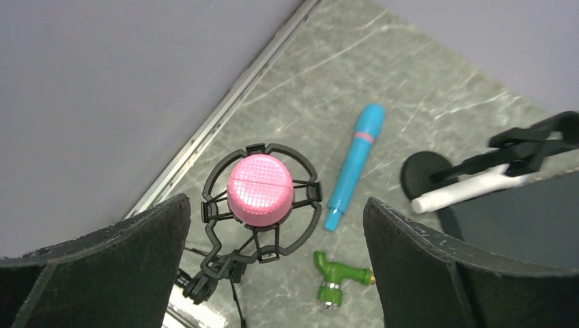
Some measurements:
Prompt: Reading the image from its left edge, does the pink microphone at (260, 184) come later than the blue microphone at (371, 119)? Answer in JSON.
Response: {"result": "no"}

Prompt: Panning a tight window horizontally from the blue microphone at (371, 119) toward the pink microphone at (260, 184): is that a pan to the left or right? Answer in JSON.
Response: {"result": "left"}

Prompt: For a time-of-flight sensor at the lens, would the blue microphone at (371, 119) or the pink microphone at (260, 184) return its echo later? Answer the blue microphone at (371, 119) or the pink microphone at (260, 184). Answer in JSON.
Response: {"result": "the blue microphone"}

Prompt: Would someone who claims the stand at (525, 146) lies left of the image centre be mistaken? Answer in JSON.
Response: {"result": "yes"}

